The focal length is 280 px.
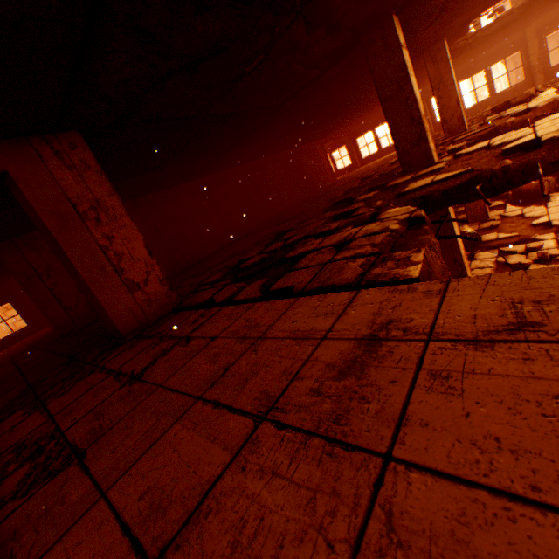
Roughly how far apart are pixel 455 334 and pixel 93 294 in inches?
154

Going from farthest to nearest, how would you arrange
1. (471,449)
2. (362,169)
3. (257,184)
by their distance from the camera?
(362,169)
(257,184)
(471,449)

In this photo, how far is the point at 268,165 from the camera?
44.7ft

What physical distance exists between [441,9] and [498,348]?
763 centimetres

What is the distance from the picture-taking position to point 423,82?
14.3 meters

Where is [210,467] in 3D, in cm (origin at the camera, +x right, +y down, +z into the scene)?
(-27, 74, 110)

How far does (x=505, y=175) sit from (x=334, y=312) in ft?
9.87

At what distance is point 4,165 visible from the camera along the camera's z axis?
3090 millimetres

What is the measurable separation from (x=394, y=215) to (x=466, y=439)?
2.99m

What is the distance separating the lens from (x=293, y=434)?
1.06 meters

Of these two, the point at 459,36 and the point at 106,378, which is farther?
the point at 459,36

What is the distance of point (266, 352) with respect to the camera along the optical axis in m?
1.74

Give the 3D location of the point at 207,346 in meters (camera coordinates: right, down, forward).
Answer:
(-0.58, 0.54, 2.27)

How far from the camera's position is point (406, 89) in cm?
511

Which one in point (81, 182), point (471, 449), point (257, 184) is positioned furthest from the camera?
point (257, 184)

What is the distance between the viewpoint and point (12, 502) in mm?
1492

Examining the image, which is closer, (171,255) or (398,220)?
(398,220)

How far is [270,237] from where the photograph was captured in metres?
6.98

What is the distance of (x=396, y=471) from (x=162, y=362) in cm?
210

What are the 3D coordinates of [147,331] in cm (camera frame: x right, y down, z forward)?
(-175, 69, 369)

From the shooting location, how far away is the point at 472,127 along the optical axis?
8.59m

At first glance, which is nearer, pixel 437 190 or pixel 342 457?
pixel 342 457

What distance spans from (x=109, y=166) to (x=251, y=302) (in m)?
4.43
